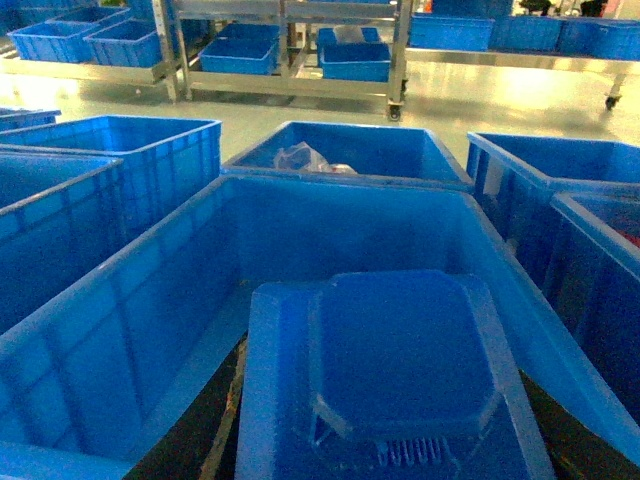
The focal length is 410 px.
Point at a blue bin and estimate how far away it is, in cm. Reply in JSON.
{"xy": [398, 165], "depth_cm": 95.5}
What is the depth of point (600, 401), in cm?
19.5
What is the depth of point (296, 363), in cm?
6.7
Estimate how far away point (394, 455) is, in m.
0.060
